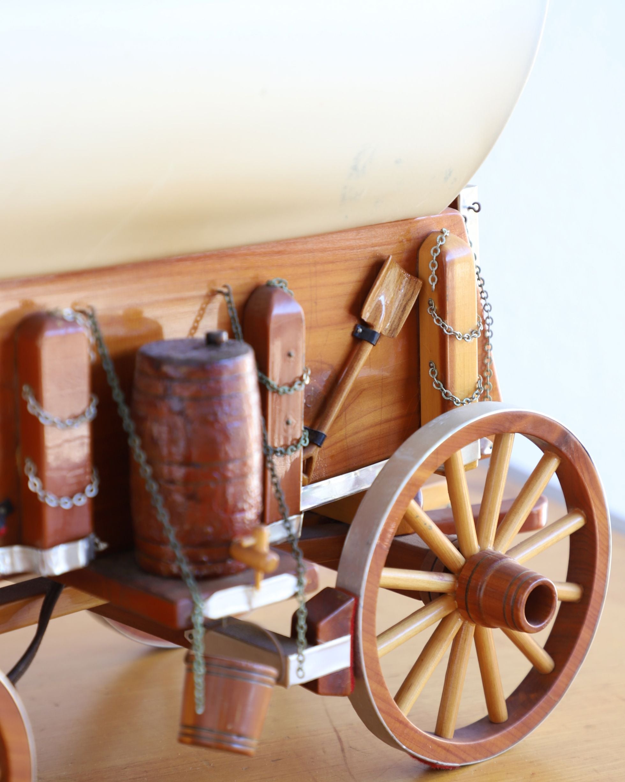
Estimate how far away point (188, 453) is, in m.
1.057
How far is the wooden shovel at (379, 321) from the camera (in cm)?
116.7
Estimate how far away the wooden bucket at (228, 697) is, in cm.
105.0
